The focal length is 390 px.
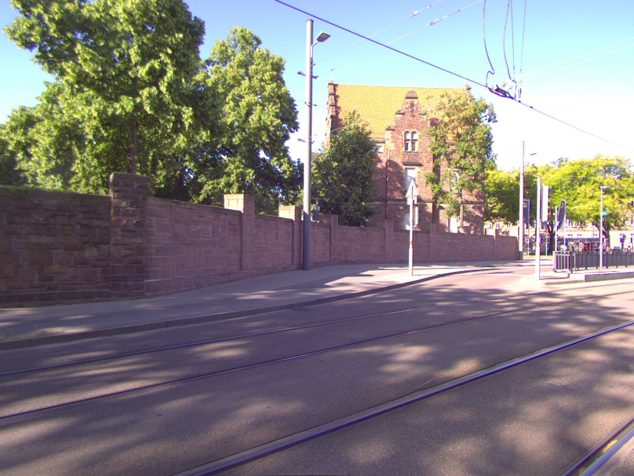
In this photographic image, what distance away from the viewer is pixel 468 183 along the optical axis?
3819 centimetres

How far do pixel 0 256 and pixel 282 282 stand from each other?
272 inches

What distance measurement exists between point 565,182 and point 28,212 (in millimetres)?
58985

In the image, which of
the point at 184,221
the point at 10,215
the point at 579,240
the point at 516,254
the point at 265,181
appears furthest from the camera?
the point at 579,240

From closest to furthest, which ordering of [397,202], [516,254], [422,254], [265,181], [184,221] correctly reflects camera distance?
1. [184,221]
2. [422,254]
3. [265,181]
4. [516,254]
5. [397,202]

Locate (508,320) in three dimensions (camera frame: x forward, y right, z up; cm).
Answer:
(768, 374, -155)

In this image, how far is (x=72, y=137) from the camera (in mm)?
14709

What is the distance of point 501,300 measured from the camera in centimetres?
1038

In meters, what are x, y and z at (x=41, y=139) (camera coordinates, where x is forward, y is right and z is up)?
(14.19, -10.15, 3.49)

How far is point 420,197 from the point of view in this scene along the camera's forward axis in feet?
143

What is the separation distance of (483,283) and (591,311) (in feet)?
18.2

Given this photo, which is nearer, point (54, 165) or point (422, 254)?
point (54, 165)

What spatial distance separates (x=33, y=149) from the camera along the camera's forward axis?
15019 millimetres

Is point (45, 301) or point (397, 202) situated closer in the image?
point (45, 301)

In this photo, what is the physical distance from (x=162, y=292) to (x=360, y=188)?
19.6 metres

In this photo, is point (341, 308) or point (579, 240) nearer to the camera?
point (341, 308)

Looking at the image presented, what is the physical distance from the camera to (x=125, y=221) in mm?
8807

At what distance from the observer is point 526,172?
2244 inches

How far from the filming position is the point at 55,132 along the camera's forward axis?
1461 centimetres

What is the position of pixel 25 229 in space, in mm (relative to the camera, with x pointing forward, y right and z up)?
(7822, -5921, 168)

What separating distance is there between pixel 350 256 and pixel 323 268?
19.8ft

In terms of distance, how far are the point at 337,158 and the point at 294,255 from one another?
11526 mm

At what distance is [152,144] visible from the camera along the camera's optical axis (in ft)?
66.0
